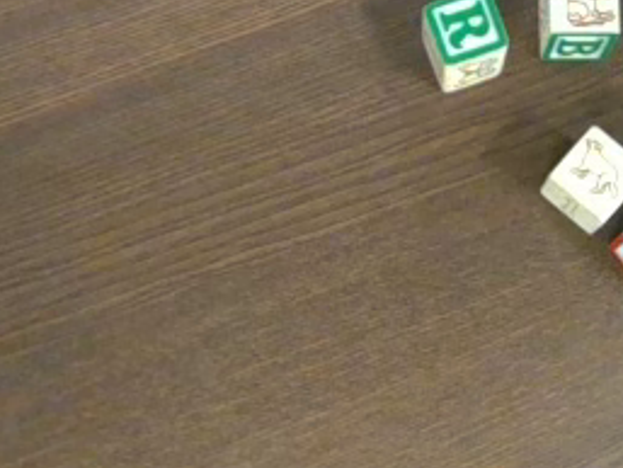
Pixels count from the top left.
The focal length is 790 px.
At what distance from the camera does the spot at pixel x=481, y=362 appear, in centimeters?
Around 33.7 centimeters.
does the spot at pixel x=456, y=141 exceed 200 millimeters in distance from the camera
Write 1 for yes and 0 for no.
1
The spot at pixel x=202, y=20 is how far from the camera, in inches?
The spot at pixel x=202, y=20 sits about 15.3 inches away.
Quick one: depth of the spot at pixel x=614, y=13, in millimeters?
The depth is 329 millimeters.
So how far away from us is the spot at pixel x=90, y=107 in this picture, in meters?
0.387 meters.
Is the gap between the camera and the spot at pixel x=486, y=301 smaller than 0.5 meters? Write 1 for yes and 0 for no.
1
